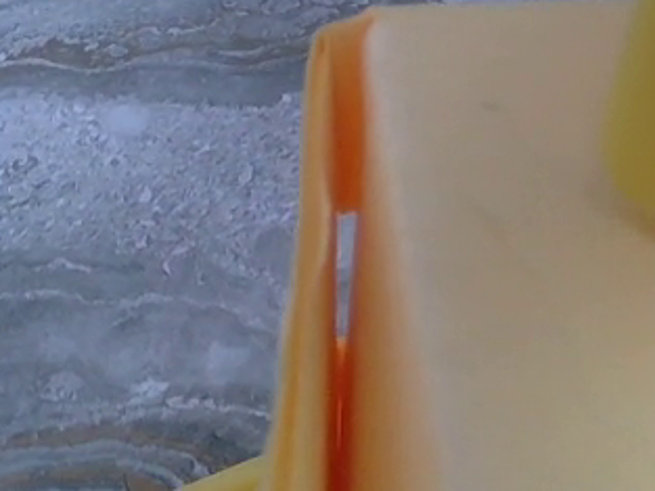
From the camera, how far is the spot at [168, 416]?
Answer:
around 14.5 centimetres
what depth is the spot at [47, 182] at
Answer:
around 18.0 centimetres
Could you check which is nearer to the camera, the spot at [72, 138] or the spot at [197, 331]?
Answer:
the spot at [197, 331]
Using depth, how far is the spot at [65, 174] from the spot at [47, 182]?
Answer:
around 0.4 centimetres
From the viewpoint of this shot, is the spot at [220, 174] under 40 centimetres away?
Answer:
yes
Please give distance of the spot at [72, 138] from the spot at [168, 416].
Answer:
around 7.8 centimetres
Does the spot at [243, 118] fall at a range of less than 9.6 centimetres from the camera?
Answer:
no
